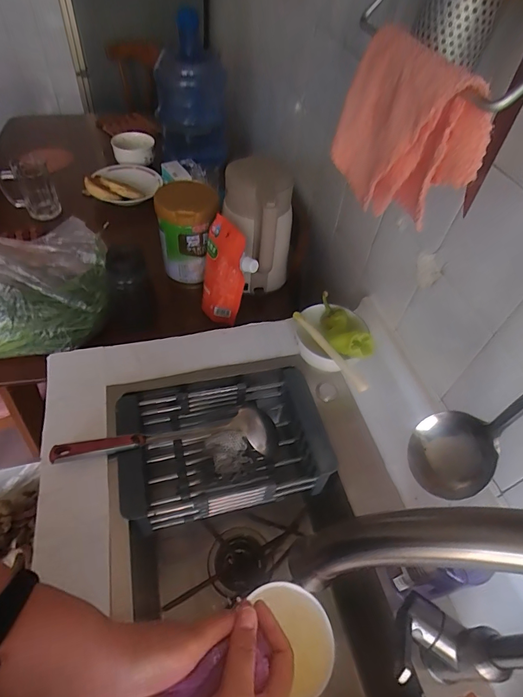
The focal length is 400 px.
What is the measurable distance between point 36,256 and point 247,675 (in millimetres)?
767

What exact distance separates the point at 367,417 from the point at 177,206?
57.0 cm

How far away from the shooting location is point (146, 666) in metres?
0.281

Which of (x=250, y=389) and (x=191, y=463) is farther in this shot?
(x=250, y=389)

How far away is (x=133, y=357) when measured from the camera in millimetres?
731

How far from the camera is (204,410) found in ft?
2.387

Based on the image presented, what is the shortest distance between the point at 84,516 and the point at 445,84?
625mm

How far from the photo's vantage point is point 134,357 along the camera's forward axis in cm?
73.0

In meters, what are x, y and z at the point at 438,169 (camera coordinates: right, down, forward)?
(0.169, -0.171, 0.379)

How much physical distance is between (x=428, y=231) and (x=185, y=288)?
548mm

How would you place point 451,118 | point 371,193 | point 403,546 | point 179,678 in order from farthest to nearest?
point 371,193
point 451,118
point 179,678
point 403,546

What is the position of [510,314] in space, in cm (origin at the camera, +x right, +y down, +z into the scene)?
(31.3, -4.3, 49.8)

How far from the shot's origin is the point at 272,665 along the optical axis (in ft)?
1.102

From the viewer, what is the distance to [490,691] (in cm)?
45.7

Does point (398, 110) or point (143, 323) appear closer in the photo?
point (398, 110)

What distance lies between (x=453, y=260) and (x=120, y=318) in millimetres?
730

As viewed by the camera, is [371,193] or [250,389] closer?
[371,193]

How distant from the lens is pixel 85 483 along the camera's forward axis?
1.808 feet

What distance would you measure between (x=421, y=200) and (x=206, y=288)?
54.1 centimetres

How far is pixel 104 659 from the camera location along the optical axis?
0.274 metres

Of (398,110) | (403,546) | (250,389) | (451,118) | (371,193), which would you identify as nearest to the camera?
(403,546)

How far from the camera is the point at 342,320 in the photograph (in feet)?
2.353

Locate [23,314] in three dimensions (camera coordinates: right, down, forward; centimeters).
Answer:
(-43.3, -6.2, 72.1)
